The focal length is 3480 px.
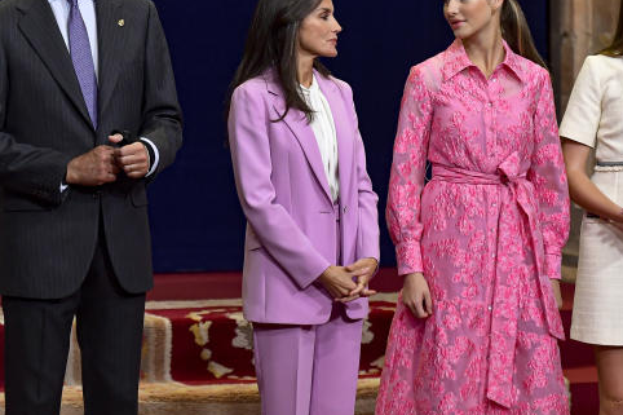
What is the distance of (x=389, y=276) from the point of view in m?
13.4

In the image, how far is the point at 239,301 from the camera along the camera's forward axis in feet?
37.4

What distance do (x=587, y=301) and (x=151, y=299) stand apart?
137 inches

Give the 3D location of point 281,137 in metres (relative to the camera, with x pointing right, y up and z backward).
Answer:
(-0.07, 0.16, -7.86)

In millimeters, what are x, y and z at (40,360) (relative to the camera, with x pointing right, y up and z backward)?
(-574, -323, -7372)

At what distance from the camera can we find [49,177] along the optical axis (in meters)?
7.26

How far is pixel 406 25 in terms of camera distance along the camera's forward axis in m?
13.9

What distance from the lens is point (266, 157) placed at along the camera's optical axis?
25.6 feet

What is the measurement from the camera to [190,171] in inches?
528

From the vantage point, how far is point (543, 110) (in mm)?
8215

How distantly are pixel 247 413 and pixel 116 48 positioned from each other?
8.45ft

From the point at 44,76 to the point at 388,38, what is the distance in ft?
21.7

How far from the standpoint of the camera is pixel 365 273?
310 inches

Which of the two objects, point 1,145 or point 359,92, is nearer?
point 1,145

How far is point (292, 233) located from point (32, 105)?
2.30ft

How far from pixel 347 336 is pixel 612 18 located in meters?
5.38

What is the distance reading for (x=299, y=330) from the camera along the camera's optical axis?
7.86 meters

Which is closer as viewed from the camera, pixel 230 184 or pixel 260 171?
pixel 260 171

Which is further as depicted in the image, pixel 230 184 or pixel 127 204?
pixel 230 184

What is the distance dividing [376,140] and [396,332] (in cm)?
565

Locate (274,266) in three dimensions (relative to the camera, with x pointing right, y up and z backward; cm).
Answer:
(-8, -13, -782)
